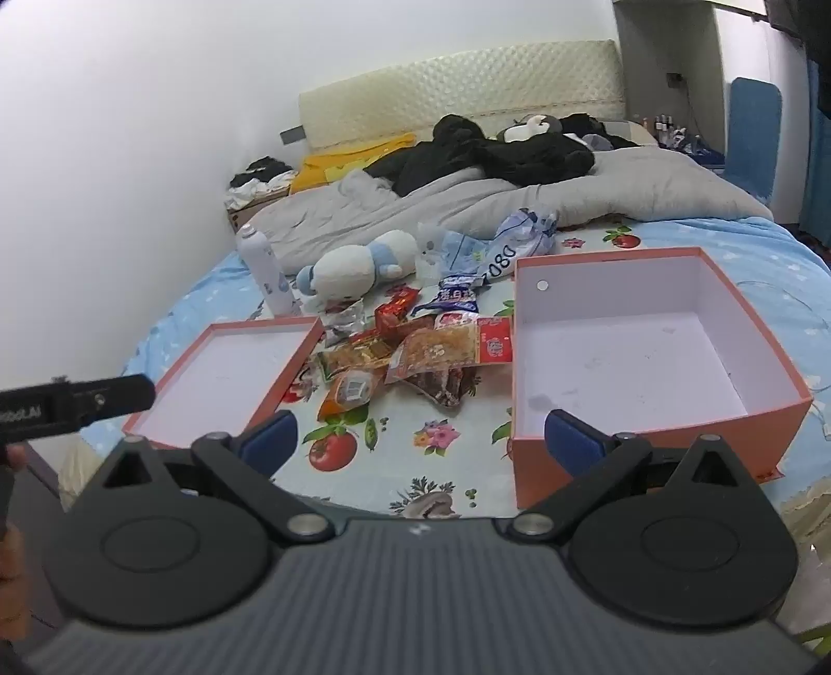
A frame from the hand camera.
Q1. Planning a pinch grasp on the plush toy located at (350,270): how wide is it (centimetres)? Use a full sentence.
A1. A gripper closing on the plush toy located at (350,270) needs an opening of about 10.2 cm.

Q2. For my depth test, please say which of the salmon-pink box located at (647,343) and the plush toy located at (350,270) is the farther object. Use a full sentence.
A2. Of the salmon-pink box located at (647,343) and the plush toy located at (350,270), the camera is farther from the plush toy.

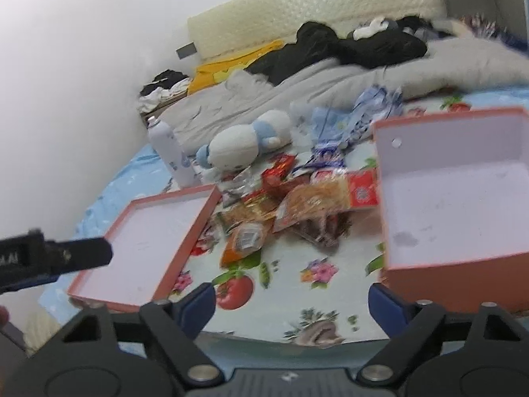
Q3. For my depth test, please say which of the plush toy located at (238,145) and the salmon-pink box located at (489,210) is the farther object. Use a full sentence.
A3. Of the plush toy located at (238,145) and the salmon-pink box located at (489,210), the camera is farther from the plush toy.

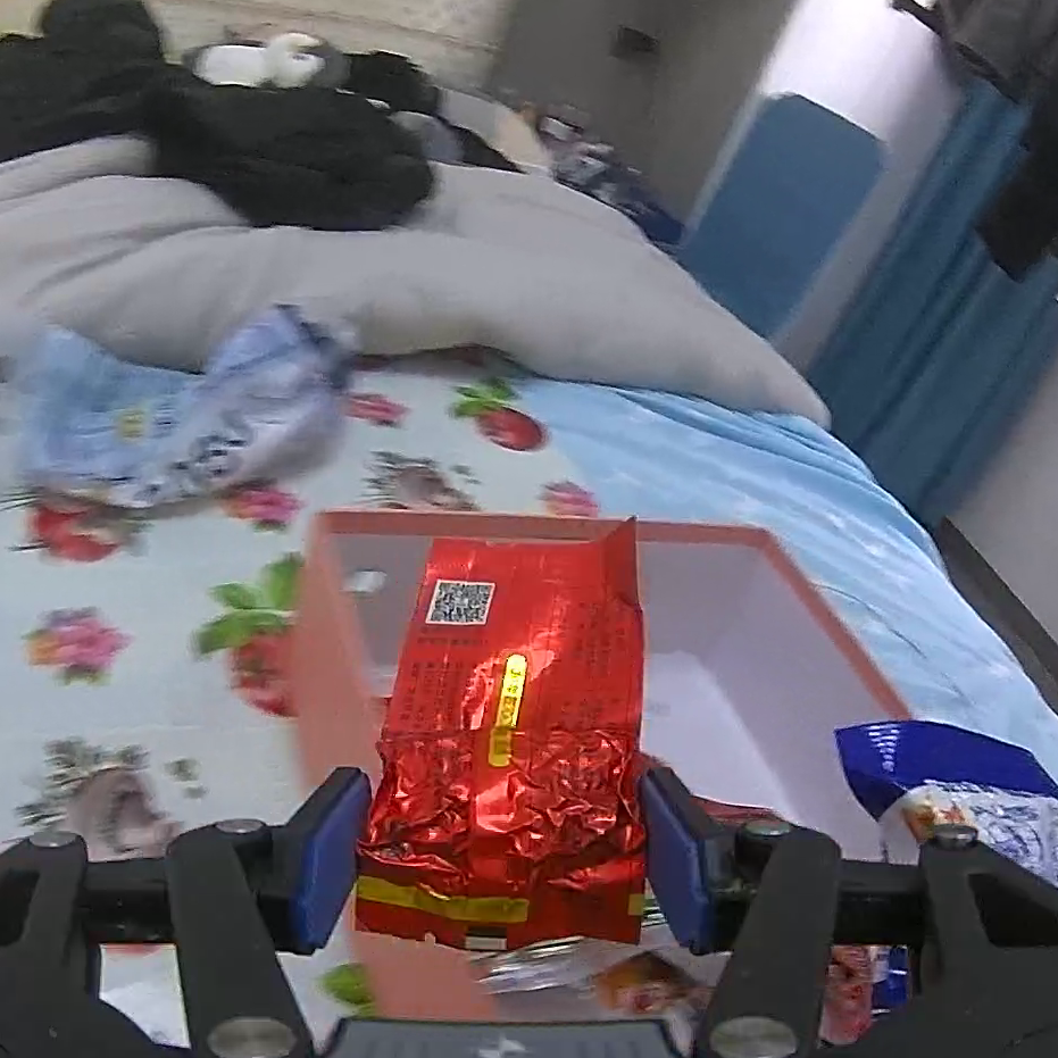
Q4. For my depth test, please say which of the red packet and the salmon-pink box located at (756,673) is the farther object. Use a full sentence.
A4. Of the red packet and the salmon-pink box located at (756,673), the camera is farther from the salmon-pink box.

